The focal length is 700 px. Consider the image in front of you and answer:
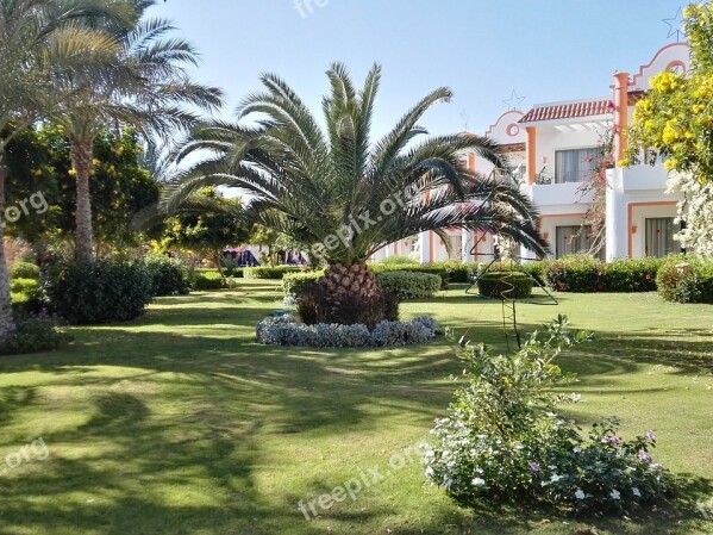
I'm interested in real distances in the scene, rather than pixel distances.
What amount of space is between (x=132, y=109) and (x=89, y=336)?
453cm

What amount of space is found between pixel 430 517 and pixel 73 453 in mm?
3215

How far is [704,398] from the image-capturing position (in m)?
7.36

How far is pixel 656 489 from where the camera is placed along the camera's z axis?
4434mm

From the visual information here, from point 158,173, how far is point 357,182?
24.2 metres

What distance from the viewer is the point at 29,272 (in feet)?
97.3

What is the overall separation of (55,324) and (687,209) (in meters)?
22.1

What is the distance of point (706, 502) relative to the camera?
14.3ft

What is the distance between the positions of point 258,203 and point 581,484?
33.0 feet

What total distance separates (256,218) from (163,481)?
8715mm

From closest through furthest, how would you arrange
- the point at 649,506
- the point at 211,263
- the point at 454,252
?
1. the point at 649,506
2. the point at 454,252
3. the point at 211,263

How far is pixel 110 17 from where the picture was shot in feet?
43.8

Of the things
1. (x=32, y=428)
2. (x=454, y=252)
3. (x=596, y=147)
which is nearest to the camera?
(x=32, y=428)

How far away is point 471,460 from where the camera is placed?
4531 millimetres

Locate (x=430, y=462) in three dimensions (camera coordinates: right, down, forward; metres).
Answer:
(0.50, 1.32, 4.69)

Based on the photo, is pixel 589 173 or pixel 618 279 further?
pixel 589 173

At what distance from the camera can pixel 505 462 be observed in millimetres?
4443

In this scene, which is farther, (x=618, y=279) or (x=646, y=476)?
(x=618, y=279)

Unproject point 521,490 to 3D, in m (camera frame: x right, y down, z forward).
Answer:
(1.09, 1.46, 4.54)

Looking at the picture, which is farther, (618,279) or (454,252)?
(454,252)

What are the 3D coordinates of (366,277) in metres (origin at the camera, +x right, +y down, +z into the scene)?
(0.19, 0.19, 13.64)

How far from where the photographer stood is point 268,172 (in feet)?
43.6

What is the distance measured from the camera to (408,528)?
13.7ft
